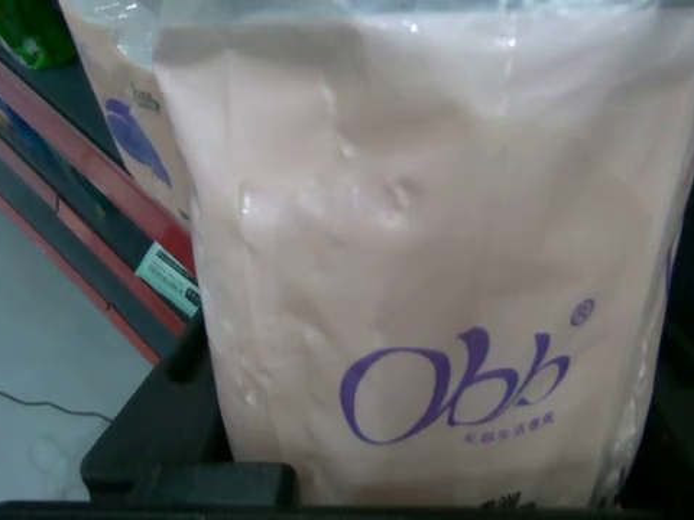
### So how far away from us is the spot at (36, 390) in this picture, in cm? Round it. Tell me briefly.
The camera is 138 centimetres from the spot at (36, 390).

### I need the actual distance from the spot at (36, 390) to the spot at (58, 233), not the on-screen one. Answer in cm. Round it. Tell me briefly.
Looks like 44 centimetres.

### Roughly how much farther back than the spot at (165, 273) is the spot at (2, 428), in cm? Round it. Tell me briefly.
Close to 46 centimetres.

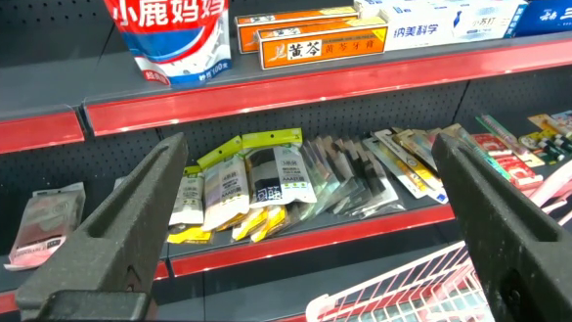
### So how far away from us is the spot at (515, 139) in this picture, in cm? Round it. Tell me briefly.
The camera is 93 centimetres from the spot at (515, 139).

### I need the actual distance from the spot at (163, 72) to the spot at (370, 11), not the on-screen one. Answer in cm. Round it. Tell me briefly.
Looks like 31 centimetres.

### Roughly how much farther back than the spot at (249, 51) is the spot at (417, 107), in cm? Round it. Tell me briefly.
Close to 44 centimetres.

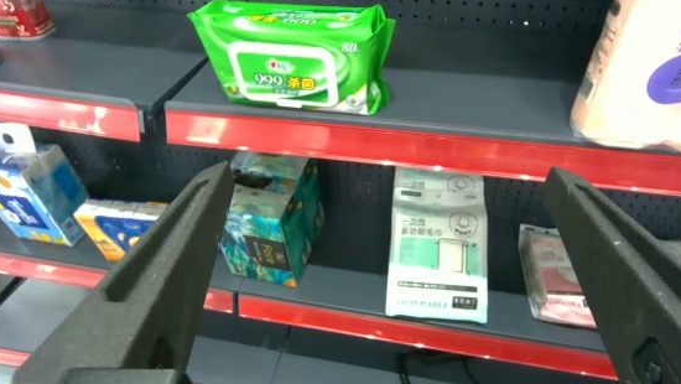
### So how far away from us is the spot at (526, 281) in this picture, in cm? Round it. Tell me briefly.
The camera is 71 centimetres from the spot at (526, 281).

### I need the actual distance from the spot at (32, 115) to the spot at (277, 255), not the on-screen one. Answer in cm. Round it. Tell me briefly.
Looks like 36 centimetres.

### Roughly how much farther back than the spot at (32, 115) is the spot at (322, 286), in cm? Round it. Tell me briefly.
Close to 21 centimetres.

